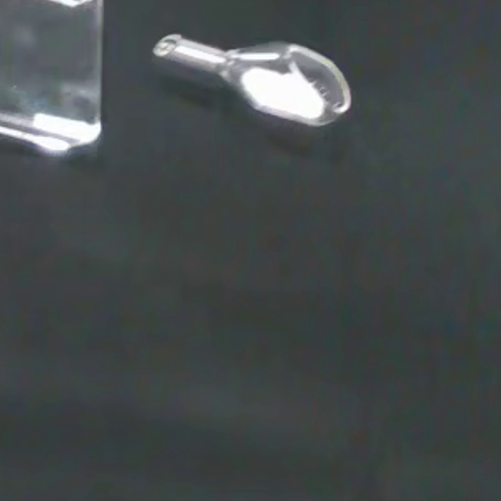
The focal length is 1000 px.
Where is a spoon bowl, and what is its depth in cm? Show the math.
Position in the image: (277, 78)
Edge pixels: (156, 46), (350, 99)
Apparent size = √((350 − 156)² + (99 − 46)²) = 201 px
Real size ≈ 10.8 cm
Depth = focal length × real size ÷ apparent size = 1000 × 10.8 ÷ 201 = 53.7 cm
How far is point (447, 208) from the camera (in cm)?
53.8
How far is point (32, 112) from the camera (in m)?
0.466
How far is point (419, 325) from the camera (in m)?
0.492
